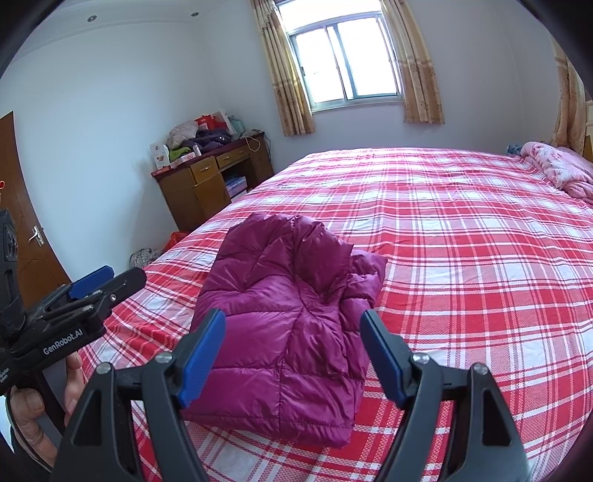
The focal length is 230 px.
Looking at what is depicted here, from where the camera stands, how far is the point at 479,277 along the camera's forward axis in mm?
272

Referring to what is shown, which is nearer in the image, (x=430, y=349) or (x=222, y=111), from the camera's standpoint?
(x=430, y=349)

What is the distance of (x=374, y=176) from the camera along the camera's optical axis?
775mm

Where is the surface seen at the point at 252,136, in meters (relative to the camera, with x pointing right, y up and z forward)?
(-0.388, 1.232, 2.165)

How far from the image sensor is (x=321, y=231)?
0.984ft

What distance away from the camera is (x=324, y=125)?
2012mm

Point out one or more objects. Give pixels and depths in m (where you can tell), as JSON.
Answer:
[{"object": "window", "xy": [344, 62]}, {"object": "folded jacket", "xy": [289, 326], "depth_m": 0.216}, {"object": "bed", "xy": [463, 259], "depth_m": 0.317}]

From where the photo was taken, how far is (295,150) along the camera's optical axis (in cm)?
230.0

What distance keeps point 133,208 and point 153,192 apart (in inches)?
9.91

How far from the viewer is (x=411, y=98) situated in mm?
1405

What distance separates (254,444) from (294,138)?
8.224 feet

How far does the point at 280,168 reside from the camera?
251.4 centimetres

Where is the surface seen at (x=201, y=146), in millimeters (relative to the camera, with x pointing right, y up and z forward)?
(-795, 961, 1771)

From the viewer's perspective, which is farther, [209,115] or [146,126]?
[209,115]

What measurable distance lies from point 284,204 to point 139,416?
0.67 metres

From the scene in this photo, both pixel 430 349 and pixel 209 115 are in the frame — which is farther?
pixel 209 115

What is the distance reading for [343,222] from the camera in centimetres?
53.6

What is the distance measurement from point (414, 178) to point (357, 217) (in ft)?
1.16
